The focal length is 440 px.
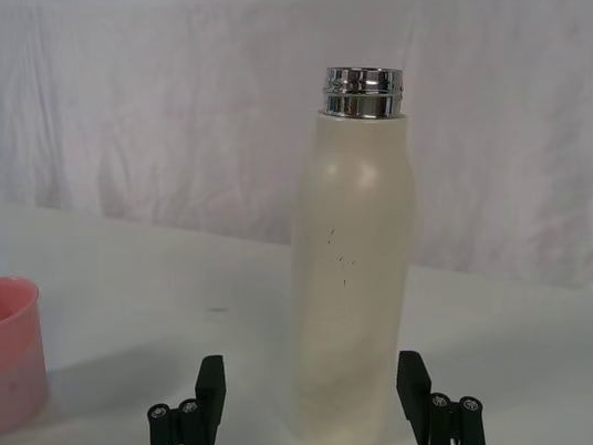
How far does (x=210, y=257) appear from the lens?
0.523 metres

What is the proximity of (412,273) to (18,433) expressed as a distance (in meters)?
0.386

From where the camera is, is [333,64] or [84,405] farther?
[333,64]

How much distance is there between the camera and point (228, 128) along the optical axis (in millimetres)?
596

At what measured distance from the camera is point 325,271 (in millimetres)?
220

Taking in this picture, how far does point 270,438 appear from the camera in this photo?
10.96 inches

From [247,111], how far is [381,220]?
16.22 inches

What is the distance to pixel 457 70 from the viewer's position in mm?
486

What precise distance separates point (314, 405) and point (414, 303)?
0.209 meters

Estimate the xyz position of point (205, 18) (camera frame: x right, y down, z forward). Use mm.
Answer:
(-117, -262, 558)

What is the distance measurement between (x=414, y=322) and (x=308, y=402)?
179 millimetres

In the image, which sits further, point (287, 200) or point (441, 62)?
point (287, 200)

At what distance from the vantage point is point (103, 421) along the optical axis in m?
0.288

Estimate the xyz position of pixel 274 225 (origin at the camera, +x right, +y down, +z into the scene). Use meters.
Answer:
(-0.031, 0.004, 0.624)

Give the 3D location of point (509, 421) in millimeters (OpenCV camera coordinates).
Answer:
(145, 136, 294)

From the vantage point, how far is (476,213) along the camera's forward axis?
1.743ft

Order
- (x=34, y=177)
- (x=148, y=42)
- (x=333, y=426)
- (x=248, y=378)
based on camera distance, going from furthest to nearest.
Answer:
1. (x=34, y=177)
2. (x=148, y=42)
3. (x=248, y=378)
4. (x=333, y=426)

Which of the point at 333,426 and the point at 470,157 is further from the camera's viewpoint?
the point at 470,157

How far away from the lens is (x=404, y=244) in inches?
8.71

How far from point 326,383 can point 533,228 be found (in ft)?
1.286

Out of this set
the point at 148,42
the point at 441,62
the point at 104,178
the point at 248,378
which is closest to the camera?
the point at 248,378

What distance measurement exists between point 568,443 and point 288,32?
487mm

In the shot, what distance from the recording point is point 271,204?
61.4 centimetres
